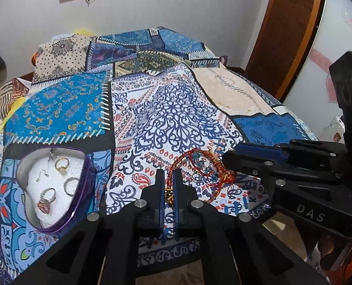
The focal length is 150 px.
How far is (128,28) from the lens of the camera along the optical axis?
3.455 feet

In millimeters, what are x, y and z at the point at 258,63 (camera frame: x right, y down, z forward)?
(1130, -1047, 1647)

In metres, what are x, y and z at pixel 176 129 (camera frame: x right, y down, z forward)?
(0.000, -0.014, 0.169)

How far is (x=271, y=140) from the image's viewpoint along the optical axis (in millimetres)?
187

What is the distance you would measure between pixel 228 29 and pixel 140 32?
53.85 inches

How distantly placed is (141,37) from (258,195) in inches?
31.92

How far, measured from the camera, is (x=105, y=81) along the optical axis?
11.10 inches

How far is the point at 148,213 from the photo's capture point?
3.01 inches

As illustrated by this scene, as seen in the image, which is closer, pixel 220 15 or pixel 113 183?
pixel 113 183

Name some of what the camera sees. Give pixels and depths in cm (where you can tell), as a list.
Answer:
- wooden door [287, 29]
- purple heart-shaped box [83, 194]: 12.1 cm

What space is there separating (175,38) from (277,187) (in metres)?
0.76

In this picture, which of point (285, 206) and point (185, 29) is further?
point (185, 29)

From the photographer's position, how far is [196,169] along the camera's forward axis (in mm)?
145

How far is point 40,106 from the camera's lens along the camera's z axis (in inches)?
7.64

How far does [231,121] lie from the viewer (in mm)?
197

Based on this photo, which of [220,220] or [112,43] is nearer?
[220,220]

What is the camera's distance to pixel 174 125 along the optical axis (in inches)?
6.73

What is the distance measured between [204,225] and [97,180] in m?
0.14
